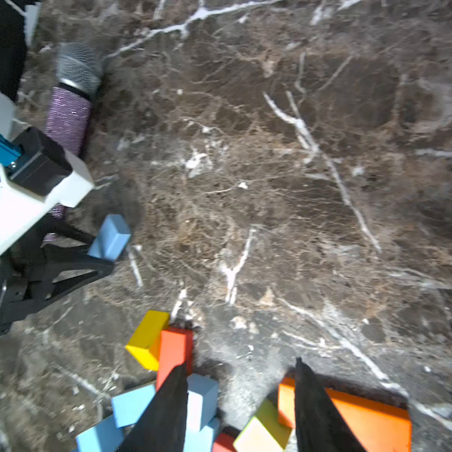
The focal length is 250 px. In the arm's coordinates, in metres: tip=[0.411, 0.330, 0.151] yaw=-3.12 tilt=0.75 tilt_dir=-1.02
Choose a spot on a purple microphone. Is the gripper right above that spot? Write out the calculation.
Purple microphone: at (69, 113)
Where the gripper would land: (304, 322)
Gap right in the image ~ -0.272 m
Gap up in the image ~ 0.220 m
Image right, in the arm's axes = (cos(yaw), sin(yaw)) = (cos(-3.12), sin(-3.12)) = (-1.000, -0.022)
Image up, in the arm's axes = (-sin(yaw), cos(yaw)) = (0.022, -1.000)
Move = gap right * image right + gap up * image up = -0.272 * (-1.000, -0.022) + 0.220 * (0.022, -1.000) = (0.277, -0.214) m
Goal = tip + move = (0.411, 0.330) + (0.277, -0.214) = (0.688, 0.116) m
Length of the move = sqrt(0.277**2 + (-0.214)**2) = 0.350 m
Lined up (within 0.02 m)? 0.350 >= 0.02, so no
